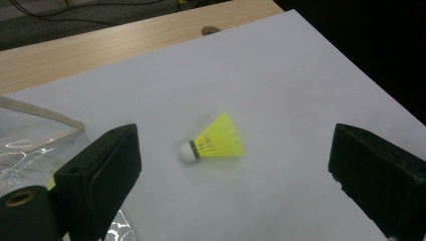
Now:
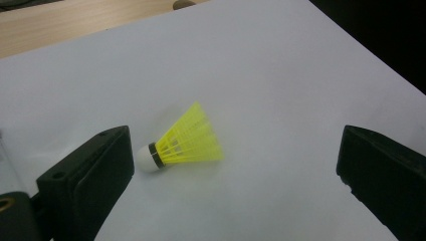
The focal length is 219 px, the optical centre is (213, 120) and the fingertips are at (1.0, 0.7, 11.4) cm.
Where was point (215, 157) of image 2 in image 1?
[238, 152]
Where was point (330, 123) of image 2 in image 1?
[328, 130]
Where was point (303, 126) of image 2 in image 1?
[307, 132]
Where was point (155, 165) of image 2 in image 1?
[193, 156]
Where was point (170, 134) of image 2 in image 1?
[205, 134]
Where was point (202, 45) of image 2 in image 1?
[226, 65]
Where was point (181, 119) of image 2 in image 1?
[213, 124]
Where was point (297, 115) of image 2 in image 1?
[302, 123]
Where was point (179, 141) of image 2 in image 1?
[212, 140]
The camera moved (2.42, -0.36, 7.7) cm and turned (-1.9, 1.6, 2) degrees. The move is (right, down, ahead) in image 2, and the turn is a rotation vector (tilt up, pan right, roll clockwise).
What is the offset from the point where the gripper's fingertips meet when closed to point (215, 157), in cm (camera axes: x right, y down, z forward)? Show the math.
Same point in image 1: (238, 152)
Lens distortion: small
With the camera's turn undone = (238, 152) rotated by (1.9, -1.6, -2) degrees = (233, 144)
Shift in x = 233 − 215 = 18 px
Pixels from centre = 233 − 213 = 20 px
Depth = (focal length × move right − pixels from centre × move ahead) ÷ shift = (219 × 2.42 − 20 × 7.7) ÷ 18 = (529.98 − 154) ÷ 18 = 375.98 ÷ 18 = 20.9 cm
Right of the camera = (x − centre x) × depth ÷ focal length = (215 − 213) × 20.9 ÷ 219 = 0.2 cm
Down from the camera = (y − centre y) × depth ÷ focal length = (157 − 120) × 20.9 ÷ 219 = 3.5 cm
Offset = (right, down, depth) − fingertips = (0.2, 3.5, 20.9) − (1.0, 0.7, 11.4) = (-0.8, 2.8, 9.5) cm
Would the fingertips close on that exact spot? no
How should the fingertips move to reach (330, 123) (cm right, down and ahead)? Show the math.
Same point in image 1: (328, 130)
Lens distortion: small, but the parallax is too slight for a reliable depth
Depth by eye ≈ 31.1 cm
Right of the camera = (x − centre x) × depth ÷ focal length = (330 − 213) × 31.1 ÷ 219 = 16.6 cm
Down from the camera = (y − centre y) × depth ÷ focal length = (123 − 120) × 31.1 ÷ 219 = 0.4 cm
Offset = (right, down, depth) − fingertips = (16.6, 0.4, 31.1) − (1.0, 0.7, 11.4) = (15.6, -0.3, 19.7) cm
Would the fingertips close on that exact spot? no
